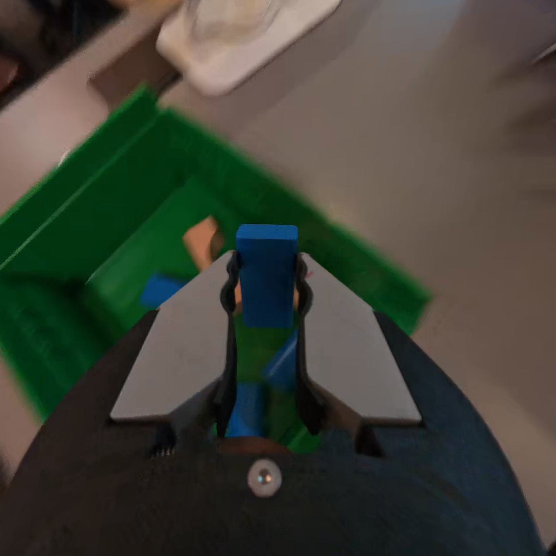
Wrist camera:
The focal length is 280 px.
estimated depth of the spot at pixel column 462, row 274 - 27 centimetres.
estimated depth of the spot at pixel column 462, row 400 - 7 centimetres.
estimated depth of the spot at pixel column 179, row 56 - 38 centimetres.
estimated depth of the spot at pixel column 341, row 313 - 9 centimetres.
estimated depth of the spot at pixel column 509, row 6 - 34 centimetres.
